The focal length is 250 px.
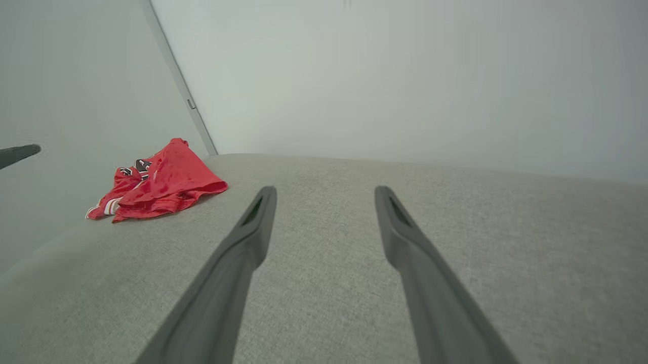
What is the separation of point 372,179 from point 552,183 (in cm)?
20.1

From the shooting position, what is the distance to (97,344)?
0.639ft

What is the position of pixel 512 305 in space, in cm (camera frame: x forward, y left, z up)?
(15.2, -12.2, -8.1)

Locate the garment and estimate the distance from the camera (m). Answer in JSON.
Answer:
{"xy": [167, 184], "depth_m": 0.405}

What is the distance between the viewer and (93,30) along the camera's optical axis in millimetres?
640

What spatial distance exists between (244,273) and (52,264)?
1.449ft

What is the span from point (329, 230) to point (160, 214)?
0.888ft

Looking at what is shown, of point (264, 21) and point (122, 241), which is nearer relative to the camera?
point (122, 241)

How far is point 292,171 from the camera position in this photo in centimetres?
41.5

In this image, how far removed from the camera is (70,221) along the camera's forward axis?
643mm

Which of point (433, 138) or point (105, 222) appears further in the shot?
point (433, 138)

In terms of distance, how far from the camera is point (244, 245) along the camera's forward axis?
77 millimetres

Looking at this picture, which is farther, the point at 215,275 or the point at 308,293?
the point at 308,293

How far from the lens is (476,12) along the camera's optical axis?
1.217 feet

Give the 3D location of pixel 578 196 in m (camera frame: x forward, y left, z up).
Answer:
(0.233, -0.254, -0.017)

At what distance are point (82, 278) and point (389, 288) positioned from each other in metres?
0.347

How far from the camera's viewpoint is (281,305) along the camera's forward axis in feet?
0.620

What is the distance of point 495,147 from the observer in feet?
1.447
